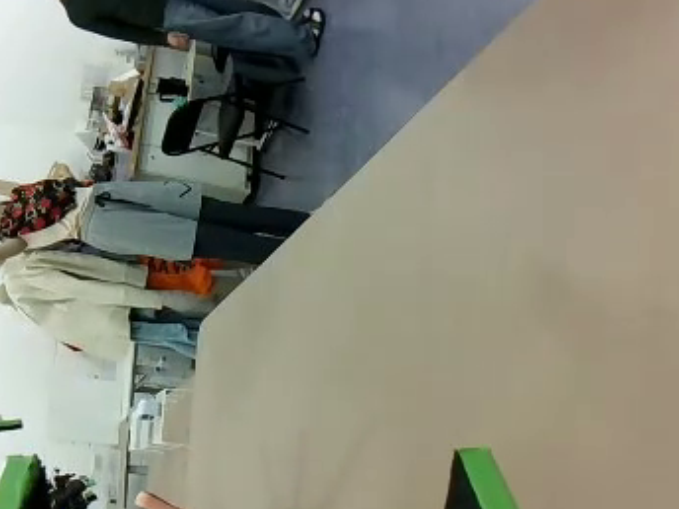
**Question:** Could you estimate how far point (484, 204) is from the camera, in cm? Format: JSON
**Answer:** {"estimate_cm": 47.7}

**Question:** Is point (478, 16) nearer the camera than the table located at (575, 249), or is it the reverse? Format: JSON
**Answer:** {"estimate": "table located at (575, 249)"}

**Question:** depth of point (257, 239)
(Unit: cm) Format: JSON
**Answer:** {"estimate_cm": 309.7}

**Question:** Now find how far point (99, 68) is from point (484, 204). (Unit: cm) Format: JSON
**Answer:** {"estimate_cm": 471.8}

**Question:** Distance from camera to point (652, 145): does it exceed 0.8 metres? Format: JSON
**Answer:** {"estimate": false}

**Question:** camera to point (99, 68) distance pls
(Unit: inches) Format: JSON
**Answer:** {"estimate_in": 184.0}

